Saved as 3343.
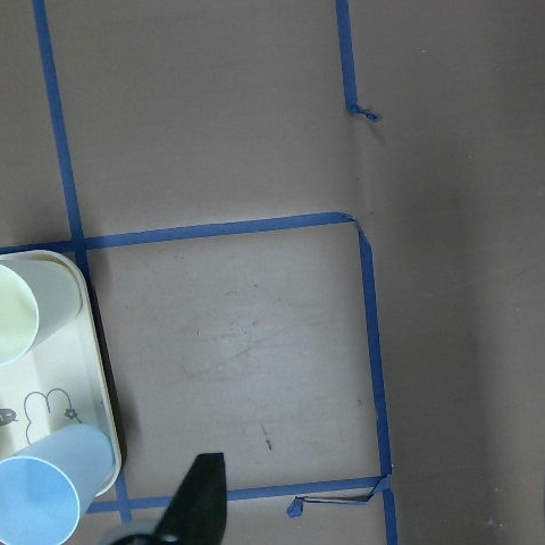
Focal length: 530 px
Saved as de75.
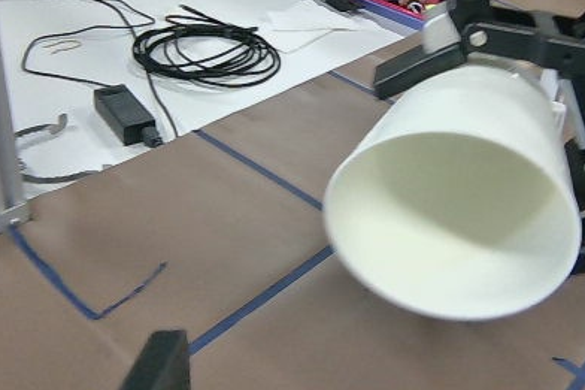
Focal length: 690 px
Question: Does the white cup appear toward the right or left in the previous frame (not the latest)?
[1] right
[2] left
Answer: [2] left

